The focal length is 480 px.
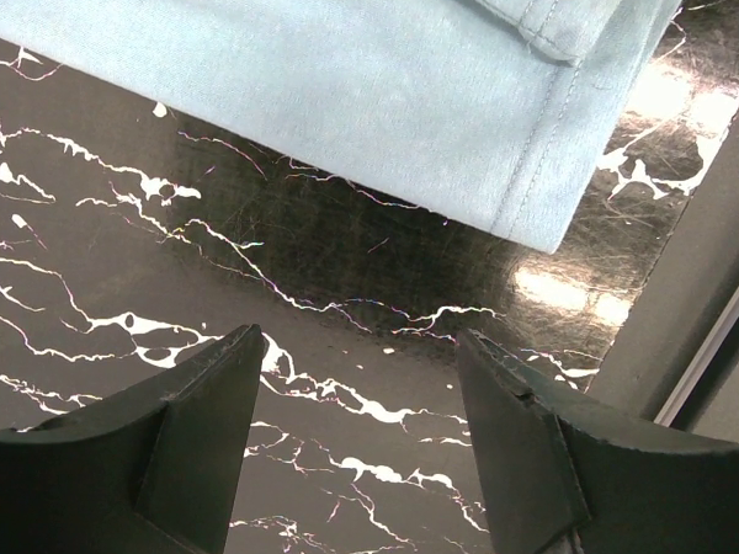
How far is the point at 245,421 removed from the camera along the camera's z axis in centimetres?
13.4

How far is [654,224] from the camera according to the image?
6.74 inches

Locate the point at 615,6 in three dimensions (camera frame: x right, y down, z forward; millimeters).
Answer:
(73, -80, 143)

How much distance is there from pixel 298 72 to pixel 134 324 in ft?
0.449

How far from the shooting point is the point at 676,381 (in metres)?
0.189

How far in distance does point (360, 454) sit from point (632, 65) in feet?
0.617

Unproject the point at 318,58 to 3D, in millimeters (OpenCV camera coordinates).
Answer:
(-18, -77, 169)

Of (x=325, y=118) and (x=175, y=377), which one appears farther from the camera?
(x=325, y=118)

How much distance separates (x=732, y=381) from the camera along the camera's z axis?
0.600 feet

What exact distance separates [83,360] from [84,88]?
0.419 feet

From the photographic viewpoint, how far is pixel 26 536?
0.052 m

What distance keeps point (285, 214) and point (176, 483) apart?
0.124 m

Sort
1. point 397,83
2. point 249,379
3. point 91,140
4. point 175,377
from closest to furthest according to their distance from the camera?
point 175,377, point 249,379, point 397,83, point 91,140

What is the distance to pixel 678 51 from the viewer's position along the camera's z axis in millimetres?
154

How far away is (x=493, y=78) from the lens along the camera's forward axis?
0.165m

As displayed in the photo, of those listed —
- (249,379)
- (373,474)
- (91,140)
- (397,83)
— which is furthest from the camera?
(373,474)

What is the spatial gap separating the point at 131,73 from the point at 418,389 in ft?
0.562

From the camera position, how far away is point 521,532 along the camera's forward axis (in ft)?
0.306

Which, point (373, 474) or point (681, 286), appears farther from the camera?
point (373, 474)

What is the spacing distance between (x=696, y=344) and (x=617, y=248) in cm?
5.1

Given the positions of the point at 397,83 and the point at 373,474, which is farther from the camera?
the point at 373,474

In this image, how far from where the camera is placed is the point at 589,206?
173mm

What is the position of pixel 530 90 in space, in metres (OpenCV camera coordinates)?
(0.055, -0.063, 0.163)
